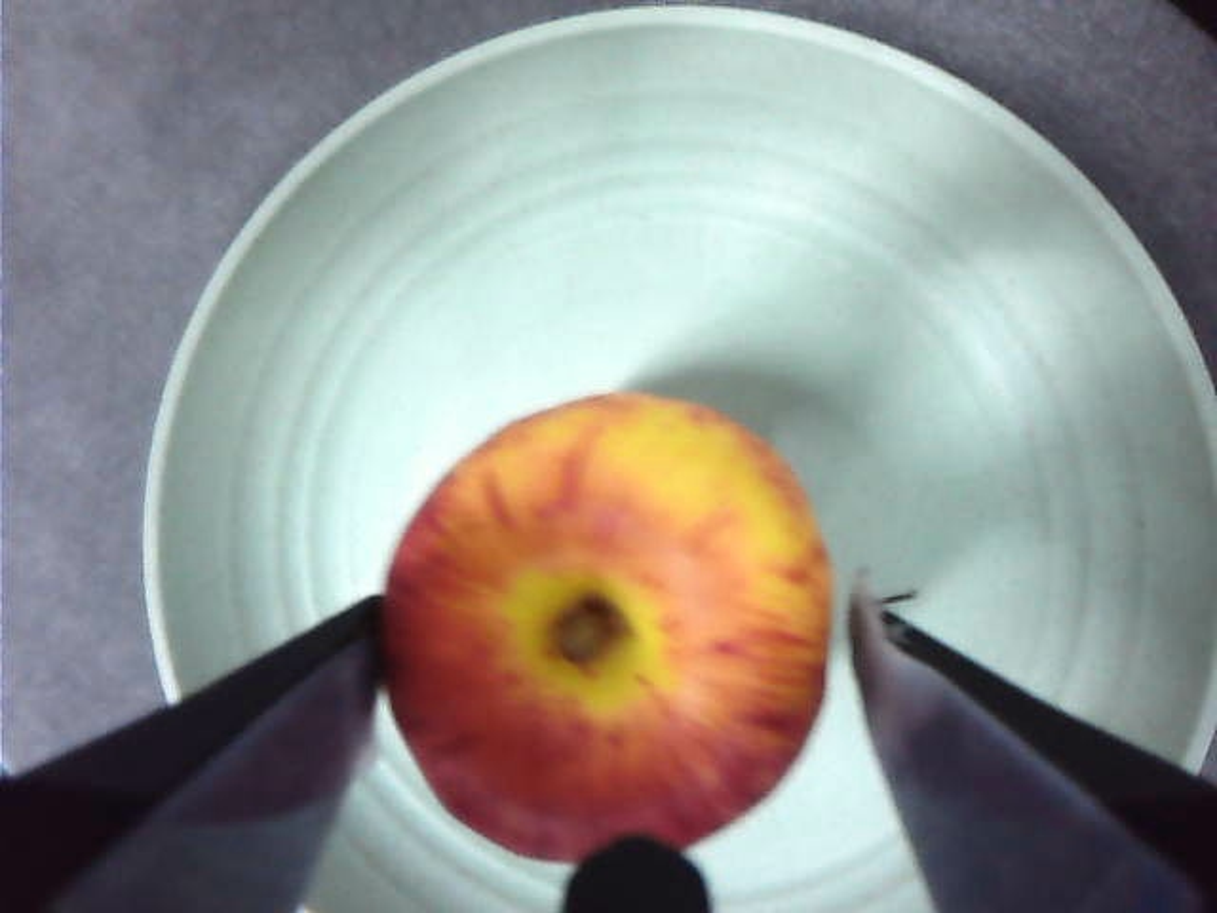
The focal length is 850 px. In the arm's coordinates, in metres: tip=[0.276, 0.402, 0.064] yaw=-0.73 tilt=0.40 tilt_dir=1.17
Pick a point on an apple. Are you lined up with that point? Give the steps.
Apple: at (609, 628)
Spot straight below the gripper: (622, 619)
Offset right in the image ≈ 0.001 m
Offset up in the image ≈ 0.002 m
Image right, in the arm's axes = (cos(yaw), sin(yaw)) = (cos(-0.73), sin(-0.73)) = (0.745, -0.667)
Image up, in the arm's axes = (-sin(yaw), cos(yaw)) = (0.667, 0.745)
Move = offset right · image right + offset up · image up = 0.001 · (0.745, -0.667) + 0.002 · (0.667, 0.745) = (0.002, 0.001) m
Goal = tip + move = (0.276, 0.402) + (0.002, 0.001) = (0.278, 0.403) m
Distance to move = √(0.002² + 0.001²) = 0.002 m
Lined up (within 0.02 m)? 0.002 < 0.02, so yes
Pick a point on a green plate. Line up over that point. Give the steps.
Green plate: at (571, 229)
Spot straight below the gripper: (622, 619)
Offset right in the image ≈ -0.017 m
Offset up in the image ≈ 0.073 m
Image right, in the arm's axes = (cos(yaw), sin(yaw)) = (cos(-0.73), sin(-0.73)) = (0.745, -0.667)
Image up, in the arm's axes = (-sin(yaw), cos(yaw)) = (0.667, 0.745)
Move = offset right · image right + offset up · image up = -0.017 · (0.745, -0.667) + 0.073 · (0.667, 0.745) = (0.036, 0.066) m
Goal = tip + move = (0.276, 0.402) + (0.036, 0.066) = (0.312, 0.468) m
Distance to move = √(0.036² + 0.066²) = 0.075 m
Already lined up (within 0.02 m)? 0.075 ≥ 0.02, so no
